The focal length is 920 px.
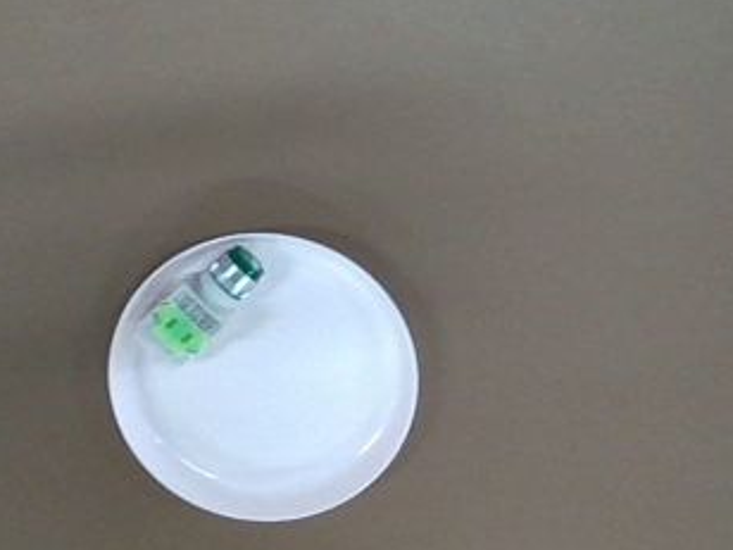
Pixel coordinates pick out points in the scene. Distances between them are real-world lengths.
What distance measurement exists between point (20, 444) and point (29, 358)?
0.194 ft

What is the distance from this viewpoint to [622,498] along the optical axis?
1.942 feet

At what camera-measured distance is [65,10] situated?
1.656 ft

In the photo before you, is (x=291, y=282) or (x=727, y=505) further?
(x=727, y=505)

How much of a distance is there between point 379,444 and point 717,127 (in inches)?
10.66

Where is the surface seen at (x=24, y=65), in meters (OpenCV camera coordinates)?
(-0.192, -0.117, 0.512)

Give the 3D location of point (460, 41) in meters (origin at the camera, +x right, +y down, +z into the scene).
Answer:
(0.051, -0.129, 0.514)

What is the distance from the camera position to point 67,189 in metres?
0.532

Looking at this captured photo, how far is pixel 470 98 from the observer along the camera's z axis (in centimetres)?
52.2

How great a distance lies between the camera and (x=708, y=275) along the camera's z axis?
1.814ft

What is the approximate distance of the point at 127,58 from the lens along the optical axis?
512mm

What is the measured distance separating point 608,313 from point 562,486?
0.387 feet

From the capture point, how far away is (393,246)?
21.42 inches

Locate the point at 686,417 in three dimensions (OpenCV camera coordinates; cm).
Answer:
(19.9, 8.9, 57.7)

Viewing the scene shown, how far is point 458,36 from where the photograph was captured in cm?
51.3

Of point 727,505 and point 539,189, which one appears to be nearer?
point 539,189

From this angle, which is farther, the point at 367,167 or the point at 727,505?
the point at 727,505

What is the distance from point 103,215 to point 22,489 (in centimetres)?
19.1

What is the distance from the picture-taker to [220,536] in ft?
1.948

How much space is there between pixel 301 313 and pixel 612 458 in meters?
0.218

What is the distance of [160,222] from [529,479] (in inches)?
11.04
